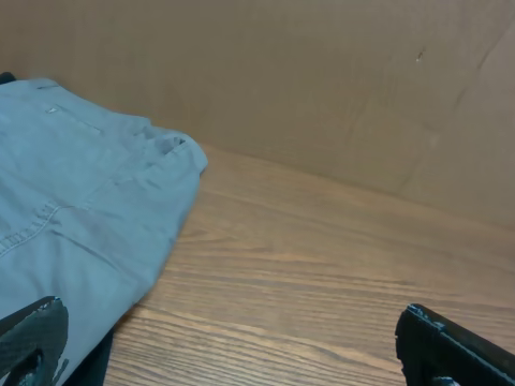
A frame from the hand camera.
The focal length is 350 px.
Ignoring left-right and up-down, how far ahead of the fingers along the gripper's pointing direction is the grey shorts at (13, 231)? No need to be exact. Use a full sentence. Ignoring sideways offset, the grey shorts are ahead of the fingertips along the gripper's pointing direction by 14 cm.
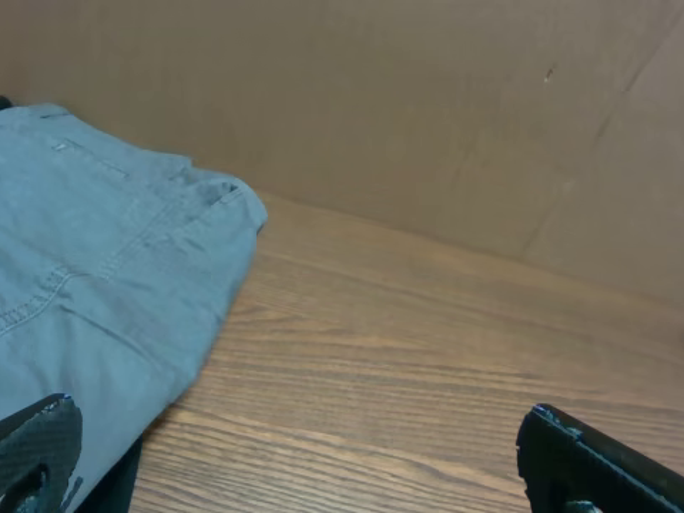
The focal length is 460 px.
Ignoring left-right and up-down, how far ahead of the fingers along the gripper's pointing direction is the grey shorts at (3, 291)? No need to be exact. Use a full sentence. Ignoring sideways offset, the grey shorts are ahead of the fingertips along the gripper's pointing direction by 15 cm.
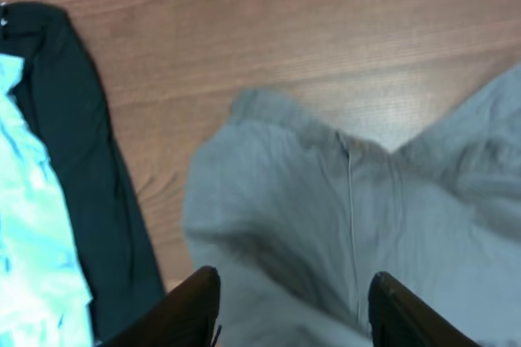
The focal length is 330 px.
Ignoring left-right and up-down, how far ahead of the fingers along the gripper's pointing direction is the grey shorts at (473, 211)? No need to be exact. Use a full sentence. Ignoring sideways offset, the grey shorts are ahead of the fingertips along the gripper's pointing direction by 15 cm.
